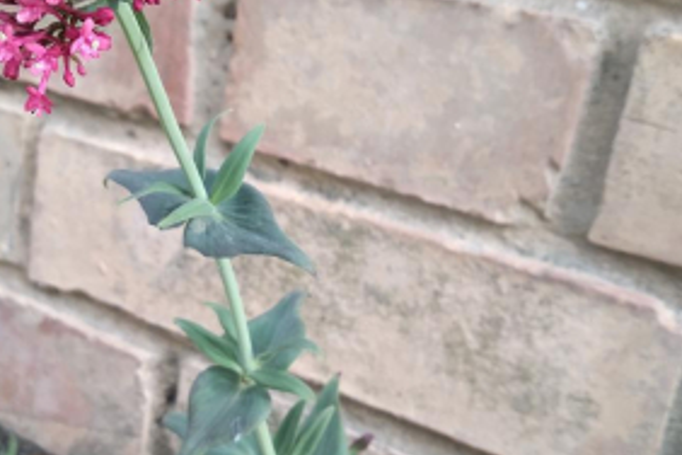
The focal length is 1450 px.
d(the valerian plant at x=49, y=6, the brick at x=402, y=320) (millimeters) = 221
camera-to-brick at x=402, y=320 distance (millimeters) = 547
